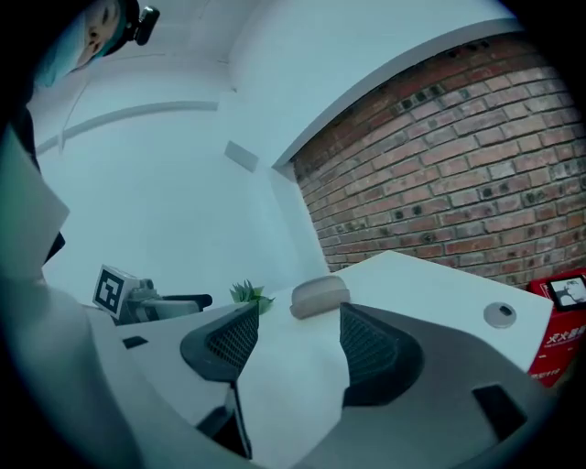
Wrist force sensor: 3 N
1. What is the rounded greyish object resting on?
It is resting on the white table.
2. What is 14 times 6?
14 times 6 is 84.
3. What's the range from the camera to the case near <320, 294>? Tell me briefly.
Around 0.326 m.
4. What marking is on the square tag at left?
A black-and-white square code pattern
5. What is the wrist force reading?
3 N
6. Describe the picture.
A fisheye view past two dark gripper fingers shows a white table with a rounded greyish object, green leaves, another gripper with a tag, a brick wall, a red box and a masked person at the upper left.
